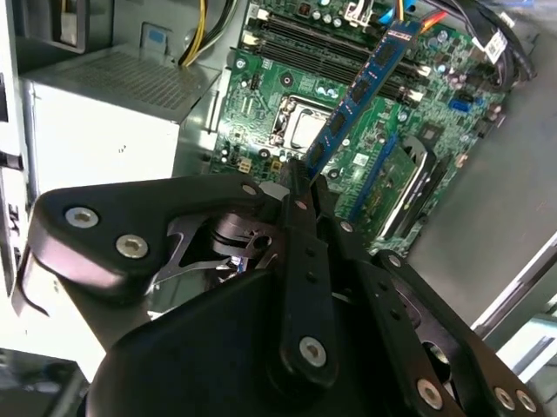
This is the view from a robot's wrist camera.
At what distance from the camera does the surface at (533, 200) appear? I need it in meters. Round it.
The camera is 0.26 m from the surface at (533, 200).
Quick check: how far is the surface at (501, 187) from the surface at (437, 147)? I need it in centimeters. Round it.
Estimated: 7 cm.
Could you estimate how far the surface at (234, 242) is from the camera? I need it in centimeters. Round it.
It's 11 cm away.
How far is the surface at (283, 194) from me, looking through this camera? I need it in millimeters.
I'd say 132 mm.
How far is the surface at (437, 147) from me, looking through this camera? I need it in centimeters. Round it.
Depth: 34 cm.
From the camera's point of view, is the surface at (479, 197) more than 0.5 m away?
No.
